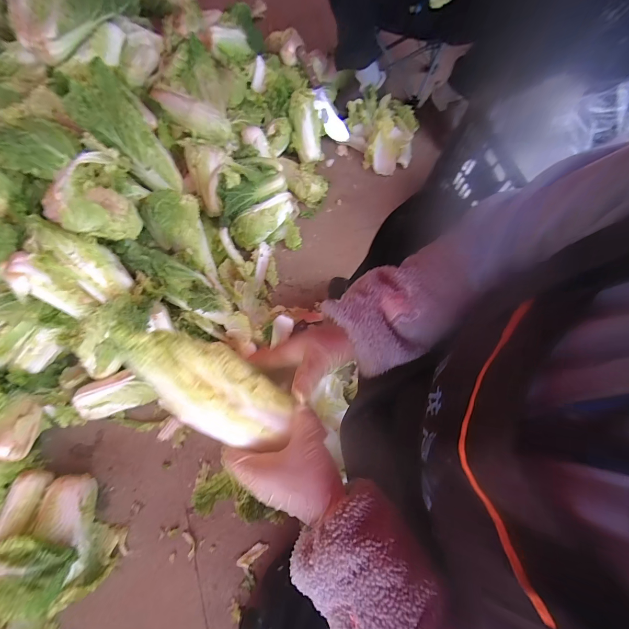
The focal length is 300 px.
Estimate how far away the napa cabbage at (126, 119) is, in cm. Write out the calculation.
Edges: (76, 72), (180, 191)
Physical size: about 34.8 cm
Size in the image = sqrt((180 - 76)^2 + (191 - 72)^2) = 158 px
Distance = focal length * physical size / size in the image = 300 * 34.8 / 158 = 66.1 cm
